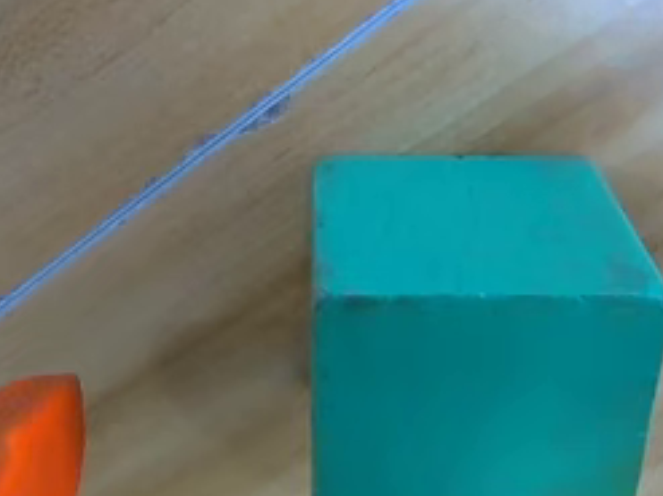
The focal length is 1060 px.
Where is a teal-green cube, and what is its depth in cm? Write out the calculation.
Position in the image: (489, 296)
Edge pixels: (312, 361), (661, 365)
Size in pixels = √((661 - 312)² + (365 - 361)²) = 349 px
Real size ≈ 4.0 cm
Depth = focal length × real size / size in pixels = 1060 × 4.0 / 349 = 12.1 cm
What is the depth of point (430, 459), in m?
0.13
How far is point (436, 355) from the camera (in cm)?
11.9
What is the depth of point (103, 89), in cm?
14.3
